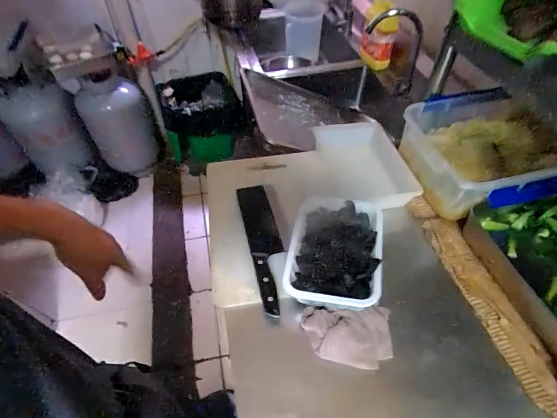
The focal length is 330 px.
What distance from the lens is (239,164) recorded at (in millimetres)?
797

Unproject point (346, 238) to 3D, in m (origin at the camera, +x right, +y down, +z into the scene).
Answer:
(0.119, 0.052, 0.579)

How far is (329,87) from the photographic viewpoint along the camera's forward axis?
1.215m

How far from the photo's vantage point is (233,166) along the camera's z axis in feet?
2.598

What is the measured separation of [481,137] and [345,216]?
418 mm

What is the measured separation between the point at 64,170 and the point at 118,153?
27.3cm

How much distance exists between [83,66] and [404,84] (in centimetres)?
134.3

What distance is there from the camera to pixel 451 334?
56.7cm

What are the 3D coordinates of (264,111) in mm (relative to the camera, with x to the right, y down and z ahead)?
(-45, -314, 1081)

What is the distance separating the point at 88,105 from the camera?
1.593m

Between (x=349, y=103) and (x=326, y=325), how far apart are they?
912 mm

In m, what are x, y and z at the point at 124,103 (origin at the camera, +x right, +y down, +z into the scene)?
(-0.765, -0.525, 1.659)

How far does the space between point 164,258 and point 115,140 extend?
0.664 m

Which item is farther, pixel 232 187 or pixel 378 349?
pixel 232 187

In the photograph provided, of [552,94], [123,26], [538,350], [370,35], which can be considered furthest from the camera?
[123,26]

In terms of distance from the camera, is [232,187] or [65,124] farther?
[65,124]

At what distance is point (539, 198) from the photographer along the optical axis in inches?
24.83

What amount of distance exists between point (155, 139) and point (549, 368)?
1814 millimetres

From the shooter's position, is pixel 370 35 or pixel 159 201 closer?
pixel 370 35

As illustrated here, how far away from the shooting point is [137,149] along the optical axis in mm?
1802

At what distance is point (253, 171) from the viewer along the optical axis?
78.6 centimetres

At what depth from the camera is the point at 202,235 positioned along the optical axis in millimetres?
1727

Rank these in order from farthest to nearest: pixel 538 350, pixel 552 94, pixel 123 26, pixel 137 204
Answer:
pixel 137 204 > pixel 123 26 > pixel 552 94 > pixel 538 350
